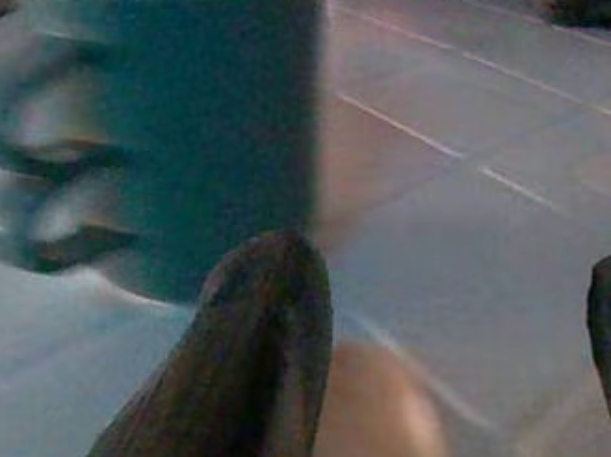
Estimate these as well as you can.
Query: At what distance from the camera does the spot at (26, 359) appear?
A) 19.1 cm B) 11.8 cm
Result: A
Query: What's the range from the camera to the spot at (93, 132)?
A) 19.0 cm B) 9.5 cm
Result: A
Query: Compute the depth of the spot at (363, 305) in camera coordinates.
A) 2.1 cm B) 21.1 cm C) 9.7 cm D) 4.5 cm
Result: B
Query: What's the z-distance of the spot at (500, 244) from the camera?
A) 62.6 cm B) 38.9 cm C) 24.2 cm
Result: C
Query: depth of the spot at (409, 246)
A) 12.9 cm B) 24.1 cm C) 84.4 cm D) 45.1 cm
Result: B
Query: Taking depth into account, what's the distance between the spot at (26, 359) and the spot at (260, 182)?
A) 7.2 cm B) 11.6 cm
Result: A
